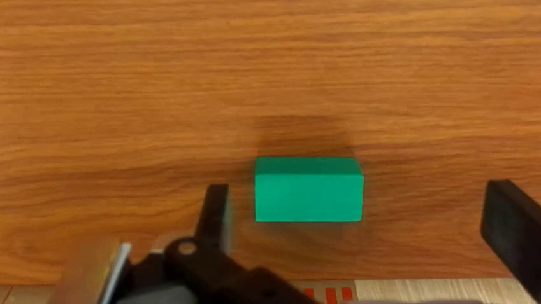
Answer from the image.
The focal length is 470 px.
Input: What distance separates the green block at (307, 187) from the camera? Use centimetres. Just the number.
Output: 26.5
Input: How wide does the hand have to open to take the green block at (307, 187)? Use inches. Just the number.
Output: 1.5
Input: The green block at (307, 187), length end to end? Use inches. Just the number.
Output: 2.4
